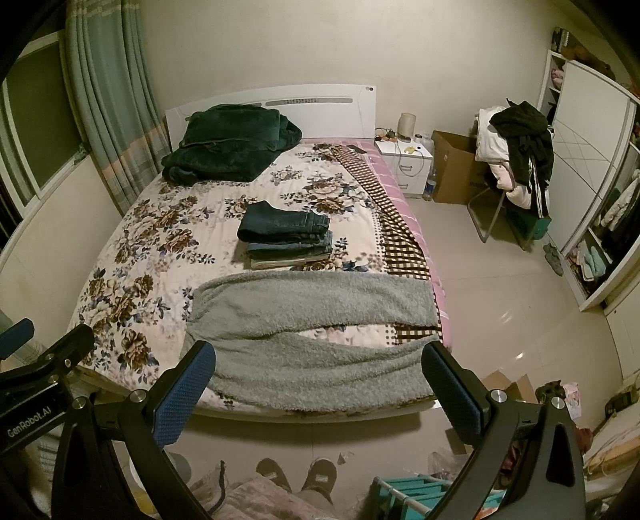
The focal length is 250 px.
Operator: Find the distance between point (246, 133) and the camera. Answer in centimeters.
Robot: 141.6 cm.
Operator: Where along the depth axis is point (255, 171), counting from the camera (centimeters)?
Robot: 139.4 cm.
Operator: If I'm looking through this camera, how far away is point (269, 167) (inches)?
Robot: 57.8 in.
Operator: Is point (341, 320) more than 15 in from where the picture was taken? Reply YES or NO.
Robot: YES.
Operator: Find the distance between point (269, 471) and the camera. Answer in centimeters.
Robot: 91.6 cm.
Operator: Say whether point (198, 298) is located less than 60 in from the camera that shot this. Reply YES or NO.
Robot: YES.
